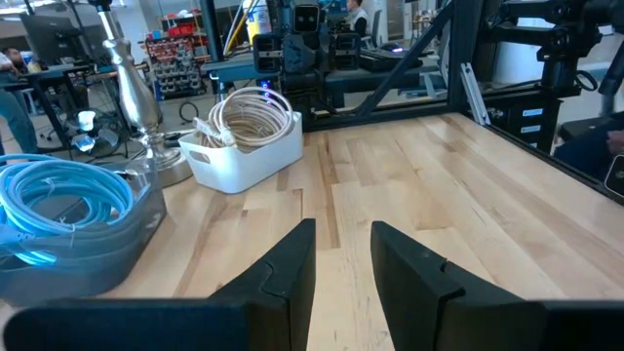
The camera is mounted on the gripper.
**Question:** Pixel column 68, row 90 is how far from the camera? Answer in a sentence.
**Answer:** The range from the camera to pixel column 68, row 90 is 10.3 feet.

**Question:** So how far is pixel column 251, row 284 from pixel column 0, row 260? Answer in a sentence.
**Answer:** Measured in 3D, the distance from pixel column 251, row 284 to pixel column 0, row 260 is 1.3 feet.

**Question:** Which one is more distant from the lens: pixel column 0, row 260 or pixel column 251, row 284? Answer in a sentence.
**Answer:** Of pixel column 0, row 260 and pixel column 251, row 284, the more remote from the camera is pixel column 0, row 260.

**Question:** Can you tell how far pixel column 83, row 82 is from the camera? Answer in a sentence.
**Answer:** In this image, the depth of pixel column 83, row 82 is roughly 10.6 feet.

